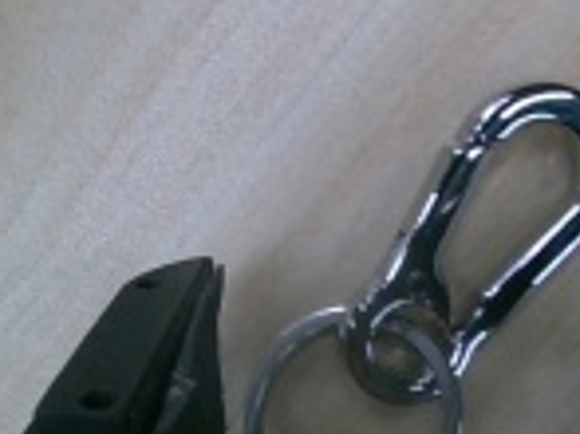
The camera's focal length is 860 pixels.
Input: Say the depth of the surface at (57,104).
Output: 0.121m
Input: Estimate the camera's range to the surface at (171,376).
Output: 0.080m
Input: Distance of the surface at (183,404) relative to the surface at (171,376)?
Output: 0.003m
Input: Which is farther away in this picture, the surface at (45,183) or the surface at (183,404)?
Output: The surface at (45,183)
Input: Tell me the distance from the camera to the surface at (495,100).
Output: 0.117m
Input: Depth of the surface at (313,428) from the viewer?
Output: 0.120m
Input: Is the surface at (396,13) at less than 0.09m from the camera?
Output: No
